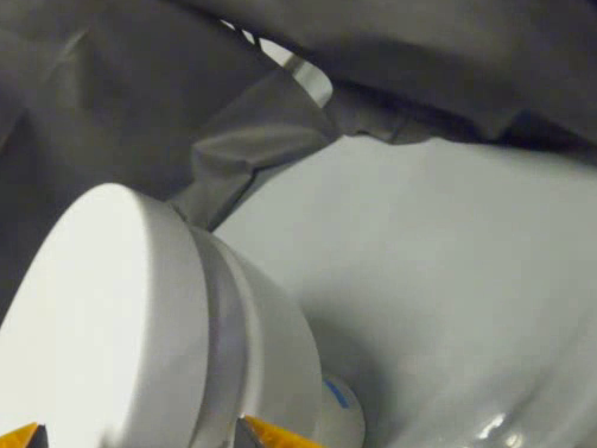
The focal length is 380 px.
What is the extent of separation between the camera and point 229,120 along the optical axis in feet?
3.253

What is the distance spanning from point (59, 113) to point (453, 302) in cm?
96.3

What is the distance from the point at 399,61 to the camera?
553 mm

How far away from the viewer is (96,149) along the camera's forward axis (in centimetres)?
87.8

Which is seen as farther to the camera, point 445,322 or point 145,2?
point 145,2

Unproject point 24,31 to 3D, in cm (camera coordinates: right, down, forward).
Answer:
(-55.0, -56.0, 61.5)

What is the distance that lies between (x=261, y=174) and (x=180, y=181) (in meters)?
0.236

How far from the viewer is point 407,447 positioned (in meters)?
0.446

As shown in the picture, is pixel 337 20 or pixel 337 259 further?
pixel 337 259

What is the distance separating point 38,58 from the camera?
683mm

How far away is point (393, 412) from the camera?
0.498 m

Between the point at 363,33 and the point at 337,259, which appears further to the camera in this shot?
the point at 337,259

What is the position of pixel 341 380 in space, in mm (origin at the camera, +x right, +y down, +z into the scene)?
(85, 269, 556)

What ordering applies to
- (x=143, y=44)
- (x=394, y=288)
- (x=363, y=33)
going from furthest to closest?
(x=143, y=44)
(x=394, y=288)
(x=363, y=33)

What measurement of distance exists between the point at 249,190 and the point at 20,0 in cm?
84.5

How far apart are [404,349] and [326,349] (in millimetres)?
147

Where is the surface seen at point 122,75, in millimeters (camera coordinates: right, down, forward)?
(-394, -447, 826)

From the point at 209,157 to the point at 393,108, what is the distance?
0.530m

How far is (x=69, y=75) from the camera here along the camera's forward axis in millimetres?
751

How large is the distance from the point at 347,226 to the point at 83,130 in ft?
2.260

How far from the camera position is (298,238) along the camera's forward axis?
0.856 meters

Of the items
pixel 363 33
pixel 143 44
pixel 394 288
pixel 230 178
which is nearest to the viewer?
pixel 363 33

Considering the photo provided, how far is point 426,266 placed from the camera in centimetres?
62.9
